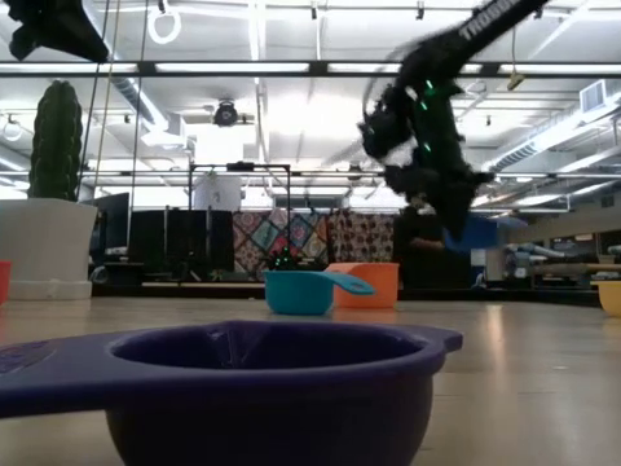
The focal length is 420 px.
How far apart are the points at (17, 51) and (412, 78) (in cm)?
52.0
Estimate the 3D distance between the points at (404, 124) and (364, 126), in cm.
6.1
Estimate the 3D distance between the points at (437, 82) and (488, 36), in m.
0.08
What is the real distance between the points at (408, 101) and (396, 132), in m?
0.05
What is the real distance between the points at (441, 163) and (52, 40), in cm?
51.6
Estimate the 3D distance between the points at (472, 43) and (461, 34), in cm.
2.0
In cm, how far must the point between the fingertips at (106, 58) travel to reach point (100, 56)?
1.3
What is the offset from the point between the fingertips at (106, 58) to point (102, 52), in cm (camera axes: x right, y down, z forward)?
0.1, -0.2, -1.4
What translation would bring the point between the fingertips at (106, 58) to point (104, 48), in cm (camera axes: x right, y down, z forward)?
0.2, -0.7, -1.3
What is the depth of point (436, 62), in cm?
58.0
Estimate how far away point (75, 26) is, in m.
0.49
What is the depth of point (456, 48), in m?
0.57
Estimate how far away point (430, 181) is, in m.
0.53
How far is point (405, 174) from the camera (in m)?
0.54
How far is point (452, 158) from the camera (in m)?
0.58
